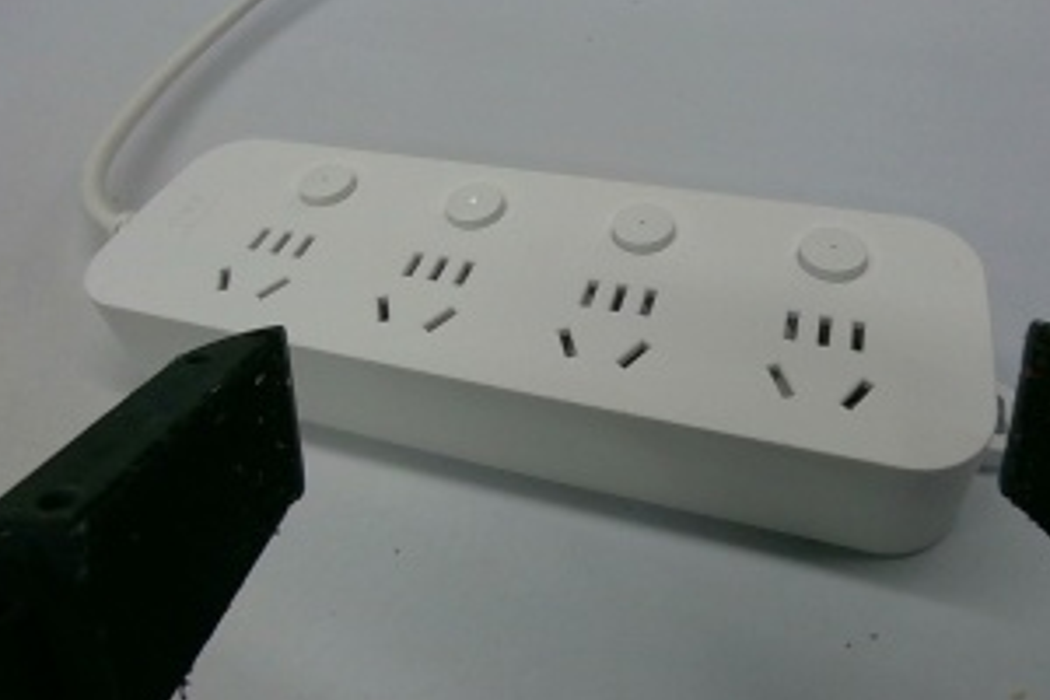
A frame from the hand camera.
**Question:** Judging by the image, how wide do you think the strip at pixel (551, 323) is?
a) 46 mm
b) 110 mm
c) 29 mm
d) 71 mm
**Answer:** d)

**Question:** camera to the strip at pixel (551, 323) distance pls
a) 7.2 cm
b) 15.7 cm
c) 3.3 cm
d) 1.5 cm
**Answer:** b)

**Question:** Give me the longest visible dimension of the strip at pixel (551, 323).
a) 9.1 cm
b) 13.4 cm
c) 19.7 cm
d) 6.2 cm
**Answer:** c)

